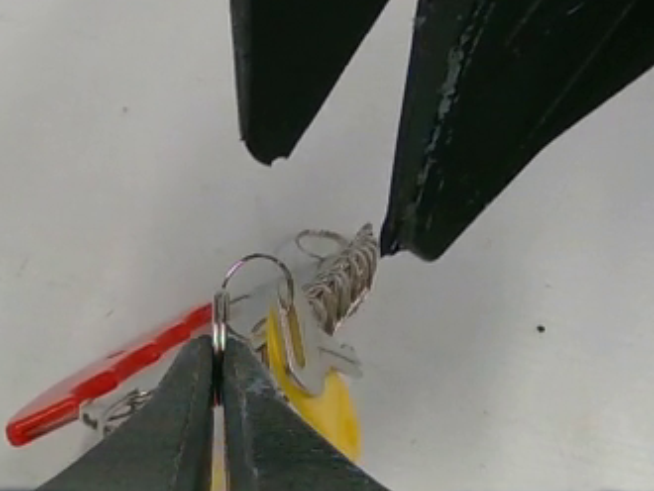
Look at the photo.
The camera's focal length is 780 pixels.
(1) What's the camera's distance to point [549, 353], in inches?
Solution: Maybe 11.3in.
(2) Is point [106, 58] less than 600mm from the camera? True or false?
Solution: true
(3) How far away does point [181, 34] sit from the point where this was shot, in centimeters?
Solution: 35.9cm.
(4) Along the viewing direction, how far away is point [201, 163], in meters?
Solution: It's 0.324m away.
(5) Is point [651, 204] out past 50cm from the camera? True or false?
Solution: false
